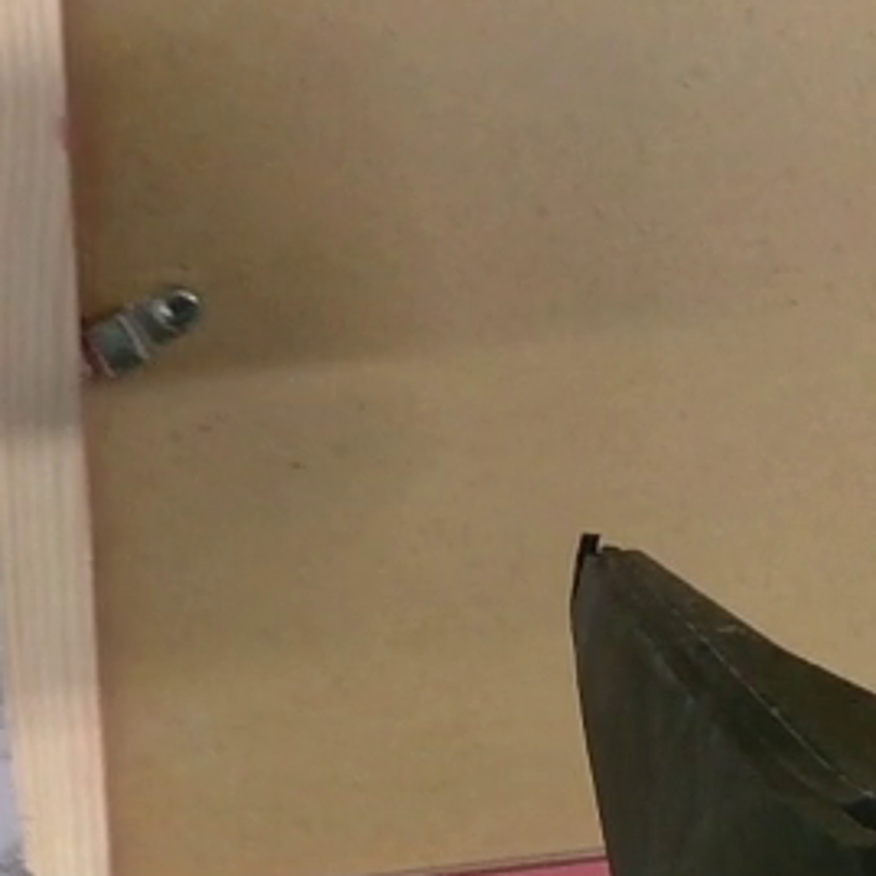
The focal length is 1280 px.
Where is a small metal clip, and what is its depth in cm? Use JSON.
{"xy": [118, 340], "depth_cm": 18.3}
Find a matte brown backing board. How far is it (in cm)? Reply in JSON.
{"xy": [747, 102], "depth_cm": 18.1}
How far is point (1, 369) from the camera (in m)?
0.17
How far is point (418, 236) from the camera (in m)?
0.18
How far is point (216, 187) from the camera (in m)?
0.17
